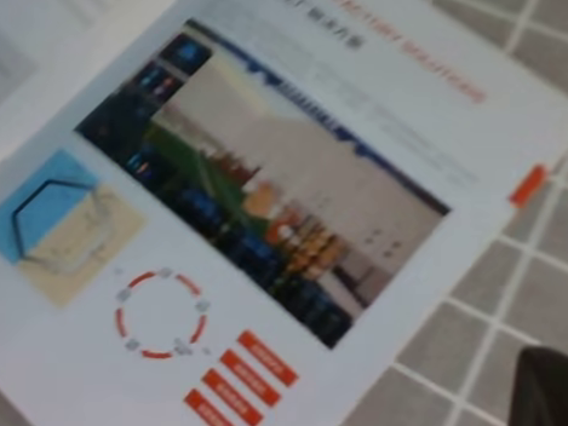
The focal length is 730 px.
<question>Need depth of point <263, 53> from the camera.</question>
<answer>39.6cm</answer>
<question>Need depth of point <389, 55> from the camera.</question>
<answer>40.0cm</answer>
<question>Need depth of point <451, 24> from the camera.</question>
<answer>40.8cm</answer>
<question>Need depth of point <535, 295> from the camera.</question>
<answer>35.0cm</answer>
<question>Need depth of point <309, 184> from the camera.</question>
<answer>36.6cm</answer>
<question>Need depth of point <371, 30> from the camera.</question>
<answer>40.5cm</answer>
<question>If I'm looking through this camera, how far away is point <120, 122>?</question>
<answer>37.5cm</answer>
